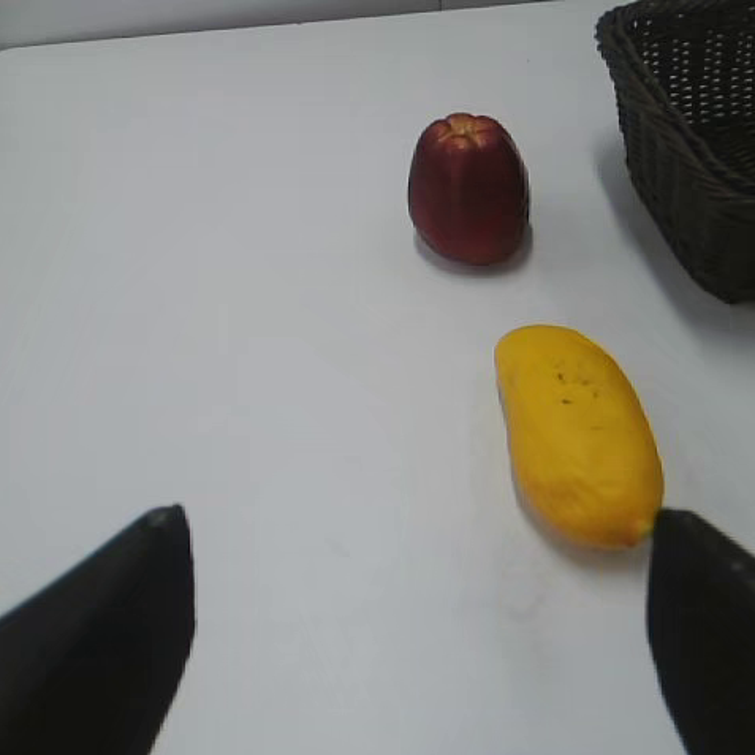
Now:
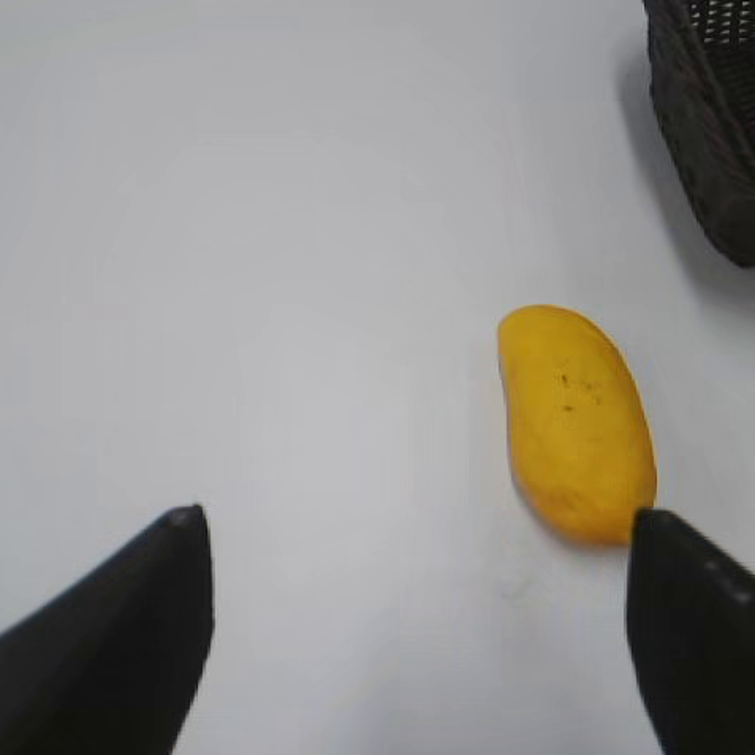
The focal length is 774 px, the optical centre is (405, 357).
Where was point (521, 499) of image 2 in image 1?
[526, 514]
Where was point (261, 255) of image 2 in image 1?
[265, 302]
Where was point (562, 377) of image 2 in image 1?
[558, 375]
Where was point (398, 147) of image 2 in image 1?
[395, 216]
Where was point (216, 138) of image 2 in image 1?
[228, 212]
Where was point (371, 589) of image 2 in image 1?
[368, 604]
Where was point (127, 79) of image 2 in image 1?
[151, 171]
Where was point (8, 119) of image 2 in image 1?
[40, 201]
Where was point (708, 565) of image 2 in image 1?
on the gripper
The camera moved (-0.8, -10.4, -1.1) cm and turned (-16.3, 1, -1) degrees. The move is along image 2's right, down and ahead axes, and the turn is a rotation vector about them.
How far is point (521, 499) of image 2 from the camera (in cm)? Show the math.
Match in image 1: (526, 514)
Lens distortion: small
Corrected for the turn = (526, 514) rotated by (16.3, -1, 1) degrees = (509, 293)
Shift in y = 293 - 499 = -206 px
Pixels from centre = 293 - 357 = -64 px
Depth = (focal length * move down - pixels from centre * move ahead) / shift = (774 * (-10.4) - (-64) * (-1.1)) / (-206) = (-8049.6 - 70.4) / (-206) = -8120 / (-206) = 39.4 cm
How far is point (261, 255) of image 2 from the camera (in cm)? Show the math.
Match in image 1: (265, 302)
Lens distortion: small
Corrected for the turn = (265, 302) rotated by (16.3, -1, 1) degrees = (244, 66)
Shift in y = 66 - 255 = -189 px
Pixels from centre = 66 - 357 = -291 px
Depth = (focal length * move down - pixels from centre * move ahead) / shift = (774 * (-10.4) - (-291) * (-1.1)) / (-189) = (-8049.6 - 320.1) / (-189) = -8369.7 / (-189) = 44.3 cm
